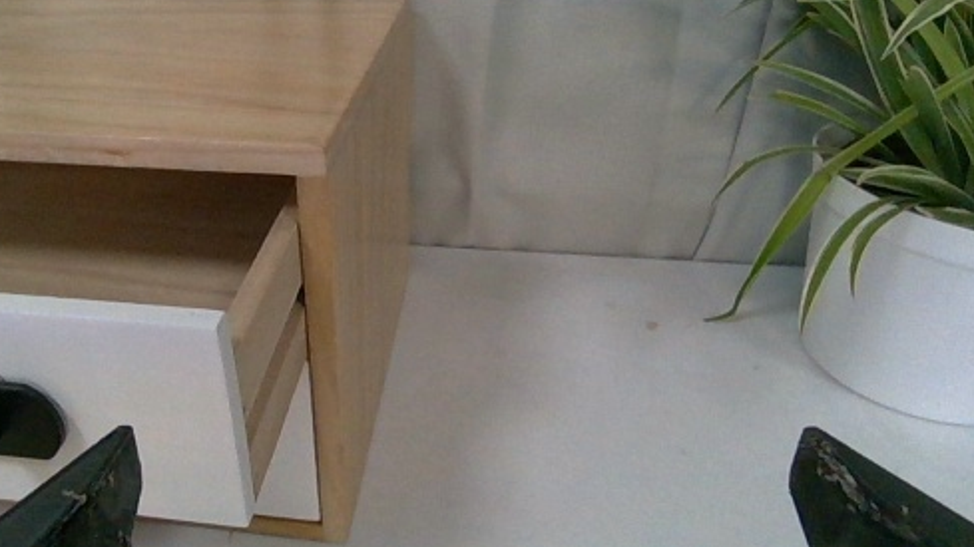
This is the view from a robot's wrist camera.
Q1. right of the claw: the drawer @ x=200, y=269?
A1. No.

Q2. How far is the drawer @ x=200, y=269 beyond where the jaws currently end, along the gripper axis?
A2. 9 inches more.

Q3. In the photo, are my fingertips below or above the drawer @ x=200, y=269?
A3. In the photo, the fingertips are below the drawer @ x=200, y=269.

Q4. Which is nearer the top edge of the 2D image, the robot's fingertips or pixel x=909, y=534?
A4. The robot's fingertips are nearer the top of the 2D image than pixel x=909, y=534.

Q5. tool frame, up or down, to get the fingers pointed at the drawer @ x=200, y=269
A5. It's down.

